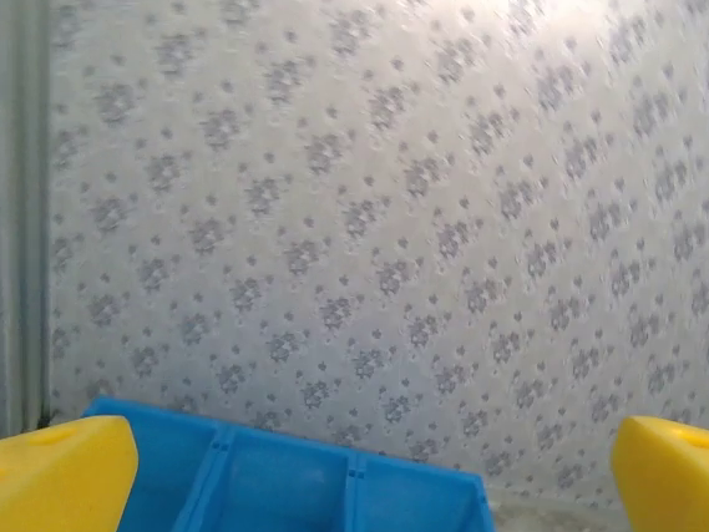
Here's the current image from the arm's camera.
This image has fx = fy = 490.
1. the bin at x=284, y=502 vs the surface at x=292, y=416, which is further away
The surface at x=292, y=416
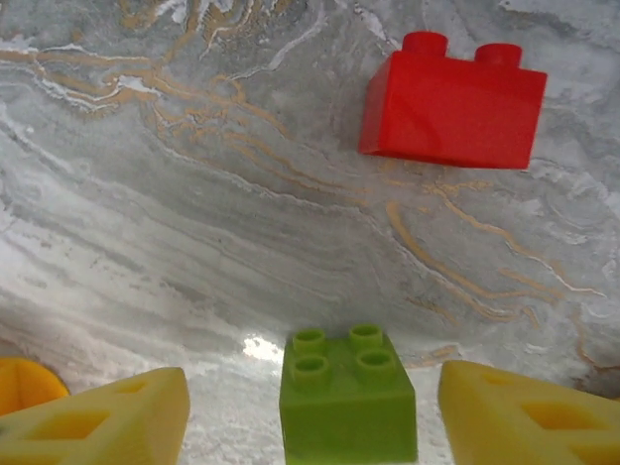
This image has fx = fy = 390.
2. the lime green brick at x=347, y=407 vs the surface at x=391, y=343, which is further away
The surface at x=391, y=343
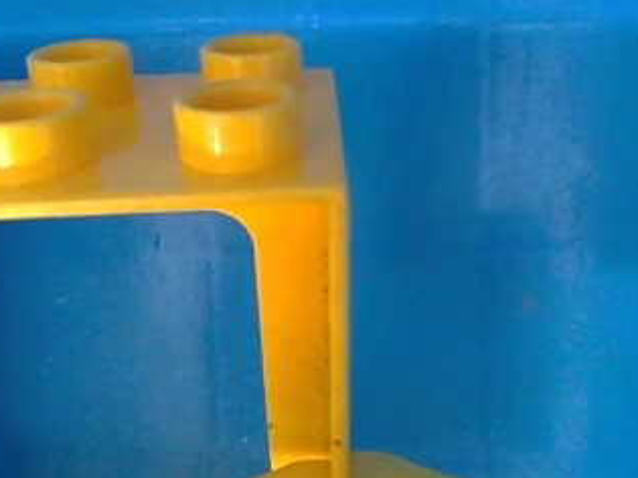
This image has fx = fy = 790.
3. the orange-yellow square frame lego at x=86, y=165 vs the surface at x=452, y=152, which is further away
The surface at x=452, y=152
